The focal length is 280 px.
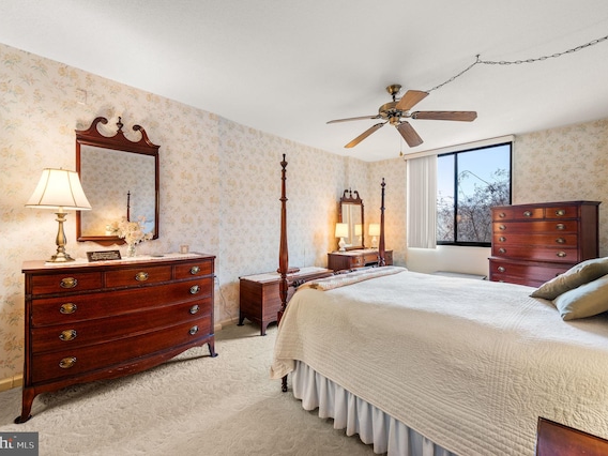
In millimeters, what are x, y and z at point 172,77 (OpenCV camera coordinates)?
(-1197, -1376, 2541)

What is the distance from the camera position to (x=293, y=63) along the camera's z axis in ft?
7.48

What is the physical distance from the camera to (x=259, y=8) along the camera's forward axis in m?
1.71

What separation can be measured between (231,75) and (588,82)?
10.8ft

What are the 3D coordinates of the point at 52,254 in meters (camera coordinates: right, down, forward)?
(-2.10, 0.22, 2.34)

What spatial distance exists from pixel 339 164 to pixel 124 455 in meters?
4.73

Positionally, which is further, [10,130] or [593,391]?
[10,130]

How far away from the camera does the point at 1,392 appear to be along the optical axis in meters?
2.14

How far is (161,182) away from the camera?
2967mm

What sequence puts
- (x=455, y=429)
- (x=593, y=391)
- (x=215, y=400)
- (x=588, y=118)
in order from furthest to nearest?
(x=588, y=118)
(x=215, y=400)
(x=455, y=429)
(x=593, y=391)

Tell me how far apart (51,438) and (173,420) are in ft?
2.24

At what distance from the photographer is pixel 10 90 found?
2.18m

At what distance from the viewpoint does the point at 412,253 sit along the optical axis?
519 centimetres

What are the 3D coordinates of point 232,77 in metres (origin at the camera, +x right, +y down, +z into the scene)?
(-0.64, -1.37, 2.52)

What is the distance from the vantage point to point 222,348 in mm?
2922

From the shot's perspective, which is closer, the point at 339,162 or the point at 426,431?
the point at 426,431

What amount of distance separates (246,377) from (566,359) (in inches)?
84.0

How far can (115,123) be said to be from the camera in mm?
2684

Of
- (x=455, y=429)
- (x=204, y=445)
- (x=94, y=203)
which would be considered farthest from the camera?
(x=94, y=203)

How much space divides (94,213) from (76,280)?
2.66ft

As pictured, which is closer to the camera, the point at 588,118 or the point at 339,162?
the point at 588,118

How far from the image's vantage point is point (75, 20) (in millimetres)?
1854

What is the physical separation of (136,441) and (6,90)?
273 cm
